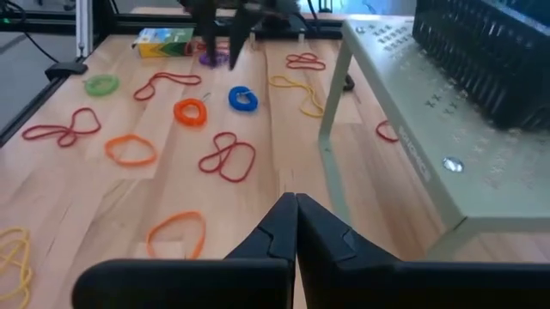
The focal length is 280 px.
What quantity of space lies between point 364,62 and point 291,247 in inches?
7.44

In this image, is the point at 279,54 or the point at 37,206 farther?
the point at 279,54

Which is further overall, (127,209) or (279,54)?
(279,54)

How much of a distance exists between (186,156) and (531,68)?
312 millimetres

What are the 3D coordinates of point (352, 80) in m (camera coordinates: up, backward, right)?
(0.131, -0.479, 0.138)

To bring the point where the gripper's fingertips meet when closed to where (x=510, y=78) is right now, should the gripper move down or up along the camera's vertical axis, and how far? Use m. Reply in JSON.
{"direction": "up", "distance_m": 0.058}

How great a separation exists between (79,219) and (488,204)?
32.4 cm

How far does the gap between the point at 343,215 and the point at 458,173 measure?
0.17m

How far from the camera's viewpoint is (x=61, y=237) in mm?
258

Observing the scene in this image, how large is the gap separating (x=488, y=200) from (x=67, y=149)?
410mm

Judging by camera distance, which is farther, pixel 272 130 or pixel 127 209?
pixel 272 130

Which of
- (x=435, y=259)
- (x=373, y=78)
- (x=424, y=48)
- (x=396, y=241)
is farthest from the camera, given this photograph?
(x=396, y=241)

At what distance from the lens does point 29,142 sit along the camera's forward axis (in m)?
0.34

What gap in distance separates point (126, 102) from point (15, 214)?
0.20m

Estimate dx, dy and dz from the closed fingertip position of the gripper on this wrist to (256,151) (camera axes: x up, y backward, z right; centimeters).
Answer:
(2.5, -24.4, -3.1)

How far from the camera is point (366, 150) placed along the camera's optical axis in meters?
0.36

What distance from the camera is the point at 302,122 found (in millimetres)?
402

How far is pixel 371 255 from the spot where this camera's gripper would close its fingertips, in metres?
0.05

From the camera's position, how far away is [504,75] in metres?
0.14

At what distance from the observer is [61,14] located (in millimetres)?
596

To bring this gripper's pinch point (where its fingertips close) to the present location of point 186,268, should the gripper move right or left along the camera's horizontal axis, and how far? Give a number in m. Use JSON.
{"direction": "left", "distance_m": 0.021}

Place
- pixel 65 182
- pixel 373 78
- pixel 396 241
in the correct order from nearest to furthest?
pixel 373 78, pixel 396 241, pixel 65 182

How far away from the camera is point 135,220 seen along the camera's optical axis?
0.28 m

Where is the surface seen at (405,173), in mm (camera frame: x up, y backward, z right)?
(-21, -338, 161)

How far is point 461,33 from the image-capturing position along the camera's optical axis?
0.17 m

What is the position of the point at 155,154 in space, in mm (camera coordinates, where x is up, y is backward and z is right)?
(3, -342, -143)

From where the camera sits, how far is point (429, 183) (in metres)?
0.13
